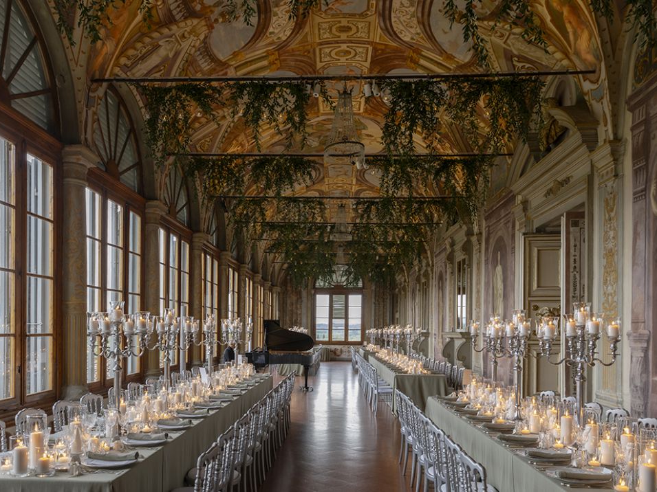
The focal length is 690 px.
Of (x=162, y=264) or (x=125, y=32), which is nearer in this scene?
(x=125, y=32)

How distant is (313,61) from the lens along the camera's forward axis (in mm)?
11836

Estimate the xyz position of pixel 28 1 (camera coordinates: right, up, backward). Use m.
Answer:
(-3.14, 2.57, -7.33)

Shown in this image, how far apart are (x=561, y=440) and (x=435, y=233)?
50.5ft

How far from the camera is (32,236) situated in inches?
300

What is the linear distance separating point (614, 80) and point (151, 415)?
580 centimetres

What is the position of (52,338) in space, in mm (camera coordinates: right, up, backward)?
(-3135, -1053, -7954)

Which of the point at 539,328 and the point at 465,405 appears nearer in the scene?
the point at 539,328

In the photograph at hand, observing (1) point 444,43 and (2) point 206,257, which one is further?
(2) point 206,257

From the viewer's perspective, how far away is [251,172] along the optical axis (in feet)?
42.0

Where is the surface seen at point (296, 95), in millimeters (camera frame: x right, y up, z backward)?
(-404, 1894, -8667)

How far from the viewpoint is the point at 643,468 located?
3.67m

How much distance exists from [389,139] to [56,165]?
433cm

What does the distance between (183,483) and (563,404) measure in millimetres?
3253

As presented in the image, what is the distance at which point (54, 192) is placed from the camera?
26.3 feet

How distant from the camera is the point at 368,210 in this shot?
52.2ft

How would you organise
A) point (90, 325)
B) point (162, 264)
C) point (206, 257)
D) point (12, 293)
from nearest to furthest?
1. point (90, 325)
2. point (12, 293)
3. point (162, 264)
4. point (206, 257)

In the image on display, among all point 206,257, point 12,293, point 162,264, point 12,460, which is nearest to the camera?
point 12,460

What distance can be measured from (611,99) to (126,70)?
20.4ft

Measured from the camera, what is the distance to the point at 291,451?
31.1 ft

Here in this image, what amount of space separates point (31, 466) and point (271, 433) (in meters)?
4.89

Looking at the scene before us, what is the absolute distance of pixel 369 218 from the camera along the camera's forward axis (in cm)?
1637

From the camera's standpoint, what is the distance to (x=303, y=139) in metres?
9.31
